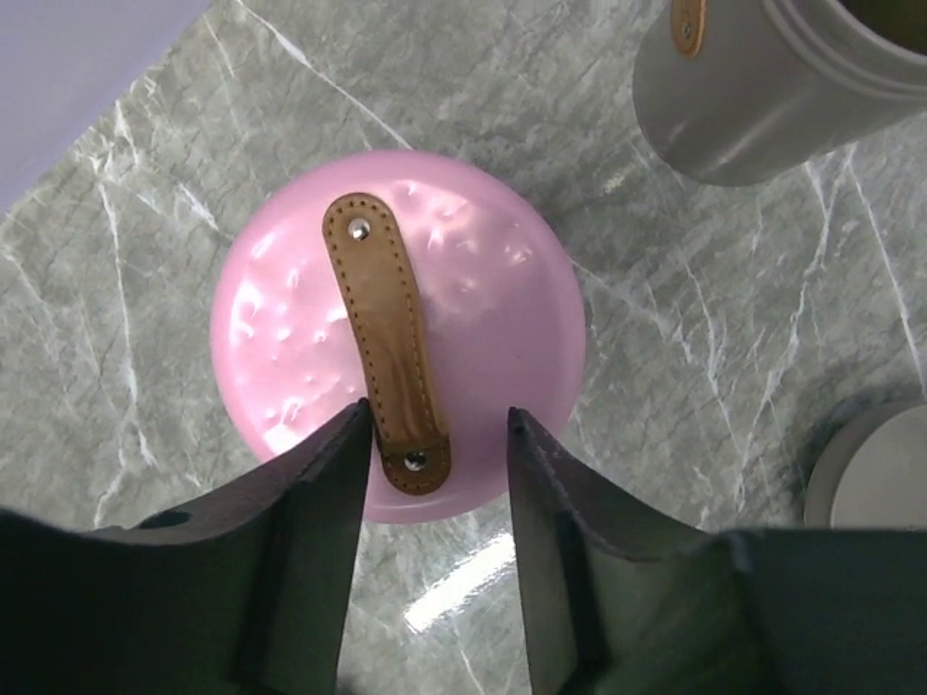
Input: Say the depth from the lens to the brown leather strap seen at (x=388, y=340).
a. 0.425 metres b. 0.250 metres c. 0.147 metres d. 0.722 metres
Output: c
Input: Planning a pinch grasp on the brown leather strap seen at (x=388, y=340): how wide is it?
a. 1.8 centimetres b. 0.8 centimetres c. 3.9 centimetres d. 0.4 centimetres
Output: a
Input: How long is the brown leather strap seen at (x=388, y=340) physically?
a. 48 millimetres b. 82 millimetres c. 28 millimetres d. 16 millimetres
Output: b
